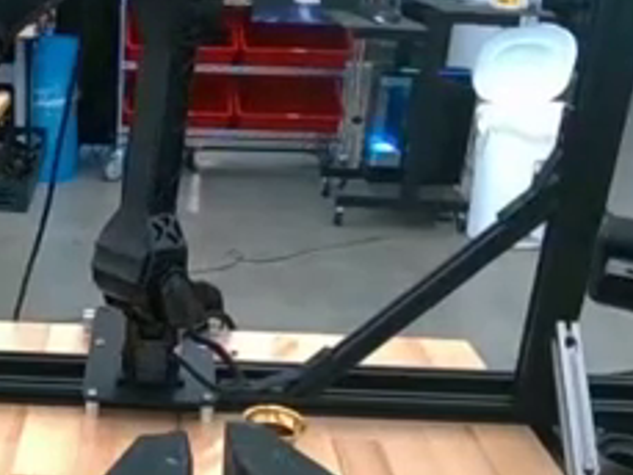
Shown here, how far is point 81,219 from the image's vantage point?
3.863m

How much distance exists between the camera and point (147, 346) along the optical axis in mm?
824

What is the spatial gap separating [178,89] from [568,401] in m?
0.436

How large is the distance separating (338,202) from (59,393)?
3522 millimetres

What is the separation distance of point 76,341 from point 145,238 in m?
0.216

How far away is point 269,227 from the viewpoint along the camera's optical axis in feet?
13.255

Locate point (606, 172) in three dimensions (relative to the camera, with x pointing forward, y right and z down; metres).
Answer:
(0.819, 0.235, -0.052)

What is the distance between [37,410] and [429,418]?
1.220 ft

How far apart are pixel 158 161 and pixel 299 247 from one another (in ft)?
10.053

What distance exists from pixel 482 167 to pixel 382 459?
3.255 metres

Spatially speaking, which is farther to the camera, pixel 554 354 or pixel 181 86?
pixel 554 354

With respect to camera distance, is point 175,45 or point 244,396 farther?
point 244,396

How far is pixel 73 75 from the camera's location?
4.182m

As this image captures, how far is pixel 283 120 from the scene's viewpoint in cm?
476.2

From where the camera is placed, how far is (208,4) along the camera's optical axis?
752 mm

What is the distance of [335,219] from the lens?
13.860 ft

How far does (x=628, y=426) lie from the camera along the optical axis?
91.0 centimetres

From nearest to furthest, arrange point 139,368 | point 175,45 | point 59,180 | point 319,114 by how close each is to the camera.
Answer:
point 175,45, point 139,368, point 59,180, point 319,114

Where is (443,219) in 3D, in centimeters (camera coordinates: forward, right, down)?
(442.9, 56.5, -7.5)

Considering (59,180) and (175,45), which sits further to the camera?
(59,180)

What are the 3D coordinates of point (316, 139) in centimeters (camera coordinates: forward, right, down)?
(475.1, -2.5, -49.8)

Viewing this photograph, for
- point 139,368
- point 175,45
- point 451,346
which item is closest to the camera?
point 175,45

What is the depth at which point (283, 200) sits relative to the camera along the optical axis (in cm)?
443.7
